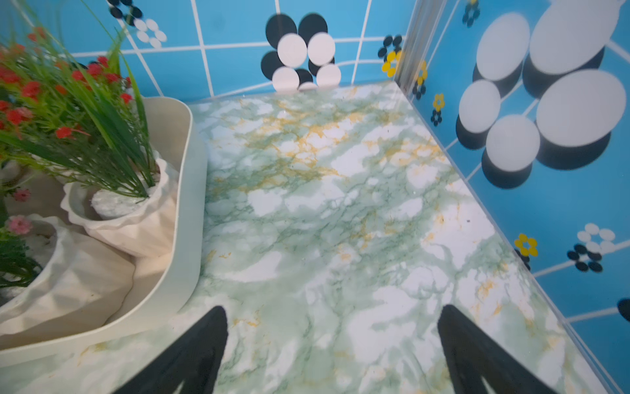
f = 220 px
**Please tell me the depth of the white ribbed pots at pixel <136, 219> as seen from the camera. Give it in m. Roughly is fine. Digits only.**
0.20

**Guess how far the surface at <274, 237> is from the lens. Give it in m. Roughly is fine. Digits only.**
0.28

**How far off is the surface at <525, 356> from whoever took this picture, in m? Roughly is fine. Digits only.**
0.24

**camera to the surface at <217, 349> distance pls
Give it in m. Roughly is fine. Digits only.**
0.10

